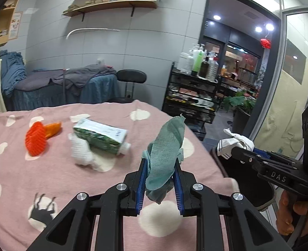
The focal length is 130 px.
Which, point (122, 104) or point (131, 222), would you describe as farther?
point (122, 104)

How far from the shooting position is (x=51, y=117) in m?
0.369

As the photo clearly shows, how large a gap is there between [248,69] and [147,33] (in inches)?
165.16

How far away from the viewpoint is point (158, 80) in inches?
53.52

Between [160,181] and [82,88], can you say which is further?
[82,88]

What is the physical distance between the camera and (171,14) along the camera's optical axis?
992 millimetres

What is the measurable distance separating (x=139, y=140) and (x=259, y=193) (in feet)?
1.591

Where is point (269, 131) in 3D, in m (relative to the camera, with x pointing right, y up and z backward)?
(1.579, -0.073, -1.305)

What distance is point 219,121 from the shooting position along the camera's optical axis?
8.936 ft

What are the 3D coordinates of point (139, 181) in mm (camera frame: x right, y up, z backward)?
(-10, -37, -84)

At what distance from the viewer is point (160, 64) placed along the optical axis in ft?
4.189

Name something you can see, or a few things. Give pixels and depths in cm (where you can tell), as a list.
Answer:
- green carton [100, 136]: 26.1 cm
- pink spotted bench [58, 184]: 18.4 cm
- orange net sleeve [36, 142]
- orange scrap [53, 127]: 29.8 cm
- white wad [82, 150]: 23.3 cm
- crumpled green tissue [165, 150]: 10.7 cm

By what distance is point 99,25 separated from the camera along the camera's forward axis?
113.3 cm

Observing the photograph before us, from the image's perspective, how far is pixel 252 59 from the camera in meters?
3.301

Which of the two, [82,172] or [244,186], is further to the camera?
[244,186]

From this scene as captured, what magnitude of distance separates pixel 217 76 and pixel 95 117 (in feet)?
2.794

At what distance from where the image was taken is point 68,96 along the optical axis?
80.7 cm

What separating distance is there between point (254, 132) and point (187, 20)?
1546mm
